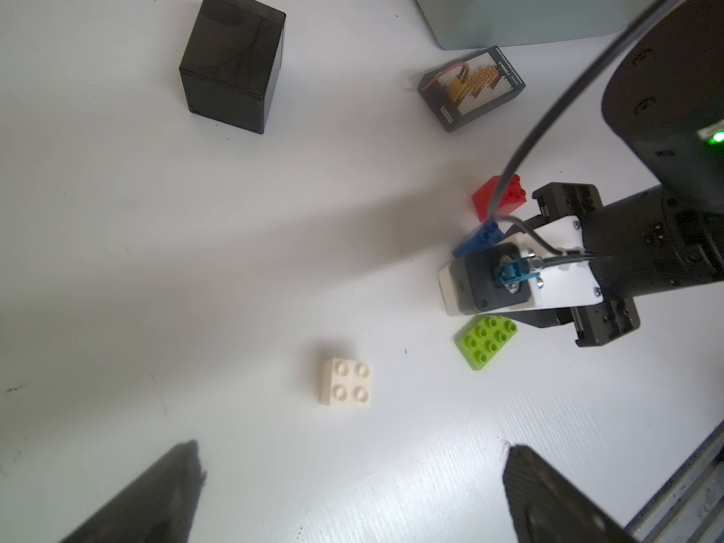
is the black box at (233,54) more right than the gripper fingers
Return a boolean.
False

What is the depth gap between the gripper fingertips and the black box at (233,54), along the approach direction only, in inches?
About 10.2 inches.

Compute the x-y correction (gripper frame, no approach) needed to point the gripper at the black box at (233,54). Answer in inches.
4.0 inches left, then 5.0 inches up.

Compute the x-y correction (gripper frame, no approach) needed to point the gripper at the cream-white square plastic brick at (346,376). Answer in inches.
0.2 inches left, then 2.9 inches down.

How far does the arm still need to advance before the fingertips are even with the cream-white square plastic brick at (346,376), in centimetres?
About 11.3 centimetres.

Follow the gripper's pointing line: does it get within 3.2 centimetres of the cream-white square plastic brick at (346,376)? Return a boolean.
False

